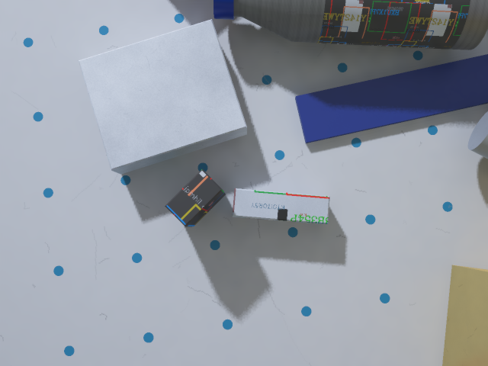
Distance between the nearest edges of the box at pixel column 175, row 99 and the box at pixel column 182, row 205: 0.020 metres
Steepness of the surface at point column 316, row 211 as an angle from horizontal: 0 degrees
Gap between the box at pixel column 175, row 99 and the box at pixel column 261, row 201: 0.035 metres
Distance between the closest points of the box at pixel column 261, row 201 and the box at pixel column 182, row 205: 0.006 metres
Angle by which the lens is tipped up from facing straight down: 5 degrees
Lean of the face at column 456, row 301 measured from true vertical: 0 degrees
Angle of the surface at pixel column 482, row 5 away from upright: 68 degrees
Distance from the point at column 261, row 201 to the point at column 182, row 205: 0.055 metres
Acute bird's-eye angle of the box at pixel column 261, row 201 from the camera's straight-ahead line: 84 degrees
